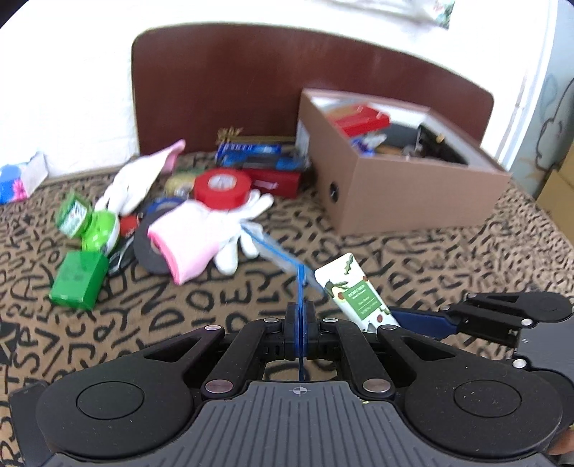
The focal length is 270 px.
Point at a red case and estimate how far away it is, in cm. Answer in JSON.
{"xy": [276, 182], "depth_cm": 36.8}
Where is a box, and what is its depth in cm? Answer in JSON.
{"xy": [385, 192], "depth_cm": 30.3}
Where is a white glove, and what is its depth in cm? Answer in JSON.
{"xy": [128, 188], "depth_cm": 31.7}
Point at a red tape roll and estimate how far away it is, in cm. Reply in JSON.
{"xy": [222, 188], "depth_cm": 31.8}
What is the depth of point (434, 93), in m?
0.491
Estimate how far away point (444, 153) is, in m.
0.394
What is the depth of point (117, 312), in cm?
21.2
